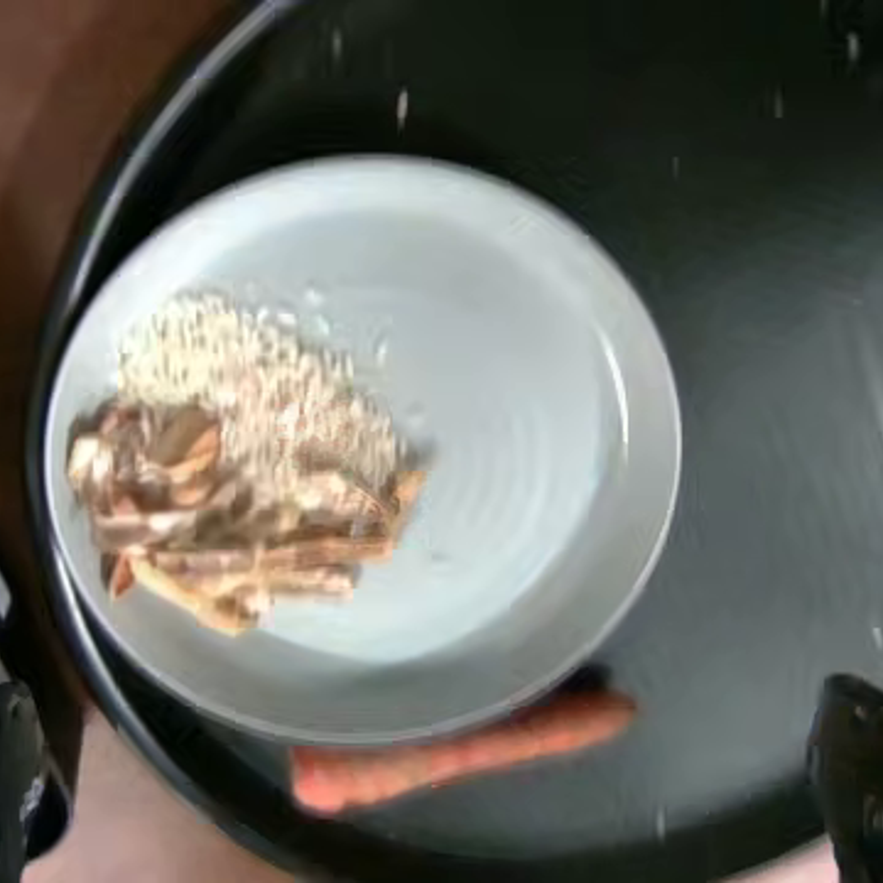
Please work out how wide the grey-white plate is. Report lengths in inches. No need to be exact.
7
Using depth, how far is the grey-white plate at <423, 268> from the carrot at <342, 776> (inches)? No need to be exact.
7
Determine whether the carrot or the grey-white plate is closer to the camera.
grey-white plate
